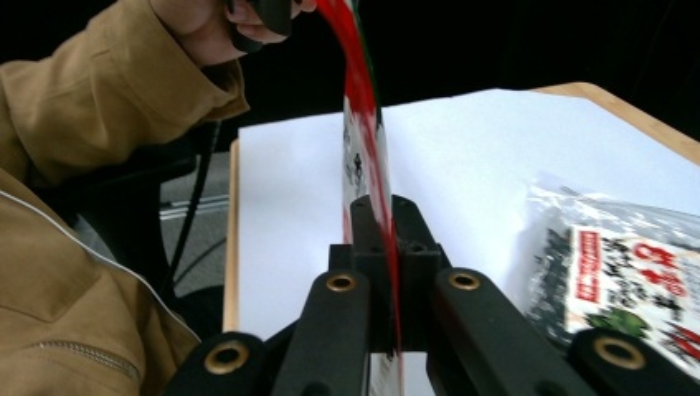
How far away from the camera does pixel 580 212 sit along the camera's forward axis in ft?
1.084

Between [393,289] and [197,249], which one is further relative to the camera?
[197,249]

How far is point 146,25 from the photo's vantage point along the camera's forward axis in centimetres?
28.6

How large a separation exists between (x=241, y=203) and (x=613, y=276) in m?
0.344

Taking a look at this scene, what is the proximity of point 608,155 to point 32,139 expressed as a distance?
0.607 m

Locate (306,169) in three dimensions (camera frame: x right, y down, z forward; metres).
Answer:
(-0.052, -0.034, 0.430)

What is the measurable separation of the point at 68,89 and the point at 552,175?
0.490 metres

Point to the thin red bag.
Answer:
(364, 124)

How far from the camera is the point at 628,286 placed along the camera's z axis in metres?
0.261

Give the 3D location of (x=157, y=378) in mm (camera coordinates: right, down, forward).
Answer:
(-139, 131, 257)

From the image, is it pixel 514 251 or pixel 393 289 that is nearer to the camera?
pixel 393 289

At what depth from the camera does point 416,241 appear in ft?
0.273

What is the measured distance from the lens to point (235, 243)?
36.4 cm

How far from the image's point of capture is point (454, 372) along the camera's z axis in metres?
0.064

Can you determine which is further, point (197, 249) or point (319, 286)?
point (197, 249)

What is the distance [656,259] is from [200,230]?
4.220 ft

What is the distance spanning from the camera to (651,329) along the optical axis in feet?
0.767

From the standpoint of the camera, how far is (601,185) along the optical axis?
0.379 metres
